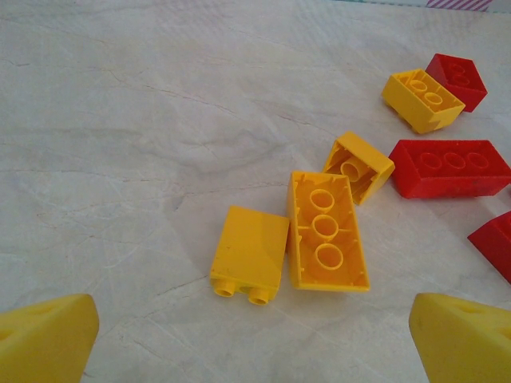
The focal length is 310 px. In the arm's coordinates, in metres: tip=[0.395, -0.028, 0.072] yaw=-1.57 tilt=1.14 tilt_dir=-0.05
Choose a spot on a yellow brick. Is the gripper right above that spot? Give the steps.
Yellow brick: at (428, 107)
Where the gripper would land: (238, 353)
Offset right in the image: about 0.127 m
Offset up in the image: about 0.152 m
Image right, in the arm's axes = (cos(yaw), sin(yaw)) = (cos(-1.57), sin(-1.57)) = (0.001, -1.000)
Image up, in the arm's axes = (-sin(yaw), cos(yaw)) = (1.000, 0.001)
Move = offset right * image right + offset up * image up = 0.127 * (0.001, -1.000) + 0.152 * (1.000, 0.001) = (0.152, -0.127) m
New position = tip + move = (0.395, -0.028) + (0.152, -0.127) = (0.547, -0.155) m
Distance to move = sqrt(0.152^2 + (-0.127)^2) = 0.198 m
Lined up (within 0.02 m)? 0.198 >= 0.02, so no
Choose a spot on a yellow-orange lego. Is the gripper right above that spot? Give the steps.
Yellow-orange lego: at (327, 262)
Where the gripper would land: (238, 353)
Offset right in the image: about 0.039 m
Offset up in the image: about 0.036 m
Image right, in the arm's axes = (cos(yaw), sin(yaw)) = (cos(-1.57), sin(-1.57)) = (0.001, -1.000)
Image up, in the arm's axes = (-sin(yaw), cos(yaw)) = (1.000, 0.001)
Move = offset right * image right + offset up * image up = 0.039 * (0.001, -1.000) + 0.036 * (1.000, 0.001) = (0.036, -0.039) m
New position = tip + move = (0.395, -0.028) + (0.036, -0.039) = (0.431, -0.067) m
Distance to move = sqrt(0.036^2 + (-0.039)^2) = 0.053 m
Lined up (within 0.02 m)? 0.053 >= 0.02, so no
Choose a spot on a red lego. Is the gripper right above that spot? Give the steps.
Red lego: at (457, 73)
Where the gripper would land: (238, 353)
Offset right in the image: about 0.170 m
Offset up in the image: about 0.201 m
Image right, in the arm's axes = (cos(yaw), sin(yaw)) = (cos(-1.57), sin(-1.57)) = (0.001, -1.000)
Image up, in the arm's axes = (-sin(yaw), cos(yaw)) = (1.000, 0.001)
Move = offset right * image right + offset up * image up = 0.170 * (0.001, -1.000) + 0.201 * (1.000, 0.001) = (0.201, -0.170) m
New position = tip + move = (0.395, -0.028) + (0.201, -0.170) = (0.596, -0.198) m
Distance to move = sqrt(0.201^2 + (-0.170)^2) = 0.263 m
Lined up (within 0.02 m)? 0.263 >= 0.02, so no
